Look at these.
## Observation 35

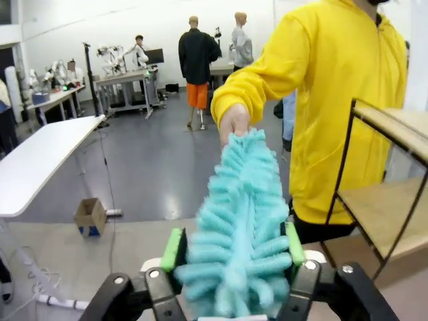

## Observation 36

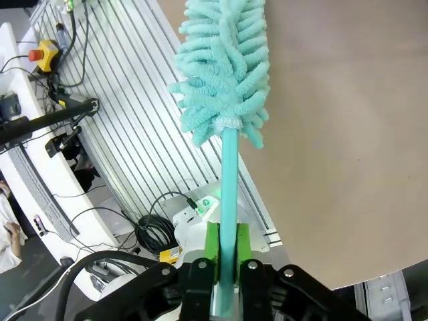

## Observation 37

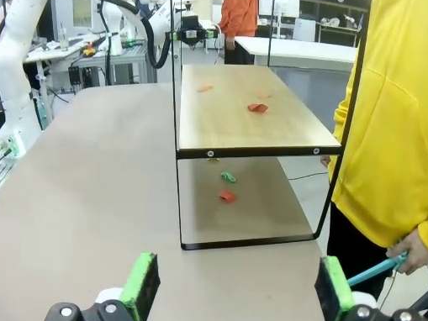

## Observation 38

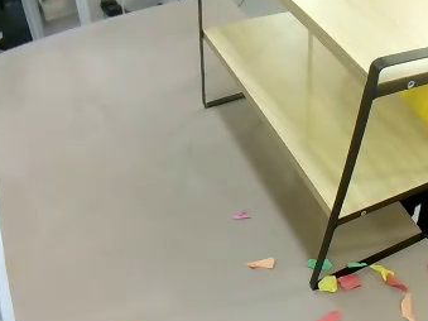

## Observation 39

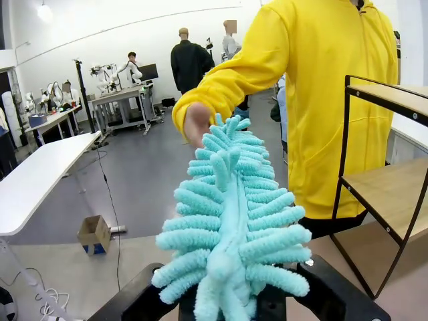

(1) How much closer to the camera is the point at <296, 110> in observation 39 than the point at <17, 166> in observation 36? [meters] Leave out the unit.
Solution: 0.11
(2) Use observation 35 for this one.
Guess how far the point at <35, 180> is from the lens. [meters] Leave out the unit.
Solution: 0.89
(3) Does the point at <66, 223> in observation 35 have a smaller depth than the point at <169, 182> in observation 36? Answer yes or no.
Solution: No.
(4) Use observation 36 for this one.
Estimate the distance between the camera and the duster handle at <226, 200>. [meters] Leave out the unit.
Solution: 0.14
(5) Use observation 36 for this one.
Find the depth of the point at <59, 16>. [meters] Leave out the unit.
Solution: 0.54
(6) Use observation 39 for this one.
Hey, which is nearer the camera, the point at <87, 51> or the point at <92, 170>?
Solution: point at <92, 170>
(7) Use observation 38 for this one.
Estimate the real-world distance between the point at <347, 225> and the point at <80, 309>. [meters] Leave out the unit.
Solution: 0.39
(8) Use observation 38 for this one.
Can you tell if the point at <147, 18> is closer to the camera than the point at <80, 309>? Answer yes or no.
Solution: No.
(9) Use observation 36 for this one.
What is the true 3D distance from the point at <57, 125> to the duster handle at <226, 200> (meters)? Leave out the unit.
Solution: 0.68
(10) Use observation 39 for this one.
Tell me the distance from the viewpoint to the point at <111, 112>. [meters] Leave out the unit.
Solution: 5.28
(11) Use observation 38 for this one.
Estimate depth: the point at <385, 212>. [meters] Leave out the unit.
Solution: 0.62
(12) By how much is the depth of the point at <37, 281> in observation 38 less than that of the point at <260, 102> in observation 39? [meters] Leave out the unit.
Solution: 4.72
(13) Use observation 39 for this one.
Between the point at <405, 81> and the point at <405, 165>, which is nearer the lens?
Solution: point at <405, 165>
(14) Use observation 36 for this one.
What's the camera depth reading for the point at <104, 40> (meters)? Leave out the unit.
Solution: 0.54
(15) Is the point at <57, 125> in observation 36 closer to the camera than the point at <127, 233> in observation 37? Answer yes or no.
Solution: No.
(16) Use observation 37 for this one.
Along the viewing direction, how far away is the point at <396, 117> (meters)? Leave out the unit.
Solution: 0.48
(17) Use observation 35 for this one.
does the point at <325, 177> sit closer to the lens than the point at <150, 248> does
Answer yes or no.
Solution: Yes.
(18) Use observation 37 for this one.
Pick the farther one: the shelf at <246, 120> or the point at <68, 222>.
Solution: point at <68, 222>
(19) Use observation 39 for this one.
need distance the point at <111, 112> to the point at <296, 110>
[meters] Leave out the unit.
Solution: 5.58
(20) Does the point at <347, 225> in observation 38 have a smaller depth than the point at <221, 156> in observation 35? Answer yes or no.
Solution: Yes.
